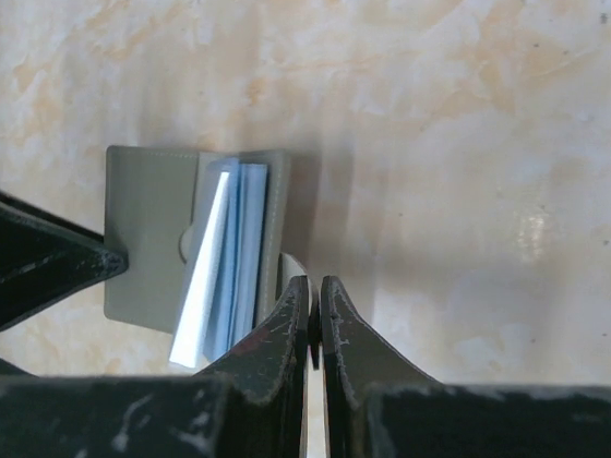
point (96,323) camera range (centimeters) = 34
point (440,53) distance from viewpoint (centimeters) = 19
shallower of point (595,294) and point (420,86) = point (595,294)
range to point (406,94) (centimeters) = 20
depth reading for point (535,46) (centimeters) = 17
depth of point (215,368) (centimeters) = 8
direct distance point (96,323)–point (440,53) (centimeters) = 28
